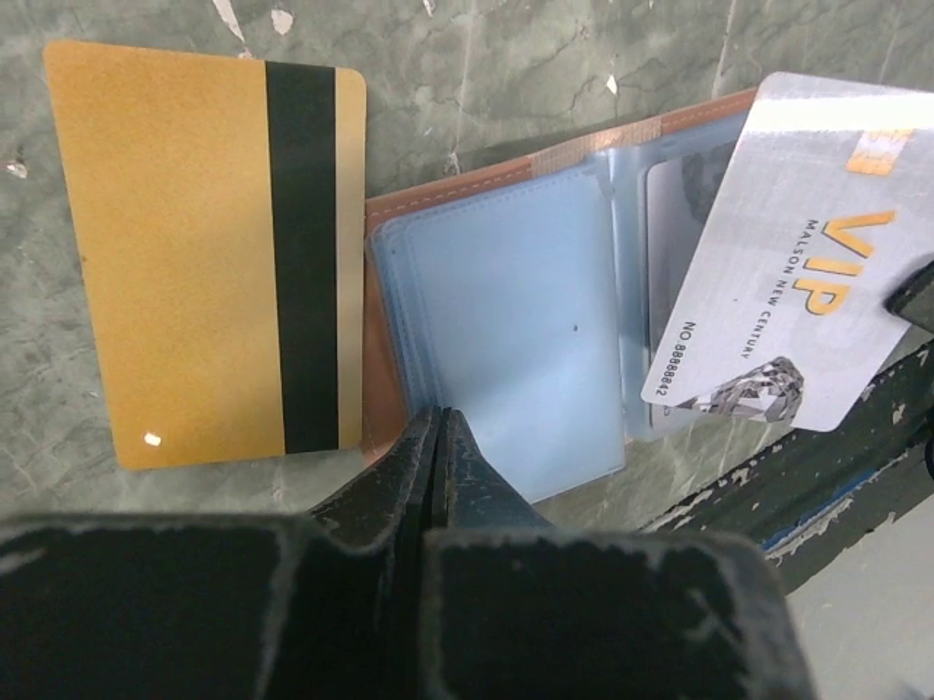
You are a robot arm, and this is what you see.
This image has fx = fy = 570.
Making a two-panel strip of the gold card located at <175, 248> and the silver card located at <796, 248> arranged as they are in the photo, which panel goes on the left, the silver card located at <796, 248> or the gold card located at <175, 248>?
the gold card
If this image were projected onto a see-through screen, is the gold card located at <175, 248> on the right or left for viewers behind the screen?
right
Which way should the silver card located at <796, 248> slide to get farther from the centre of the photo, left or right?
right
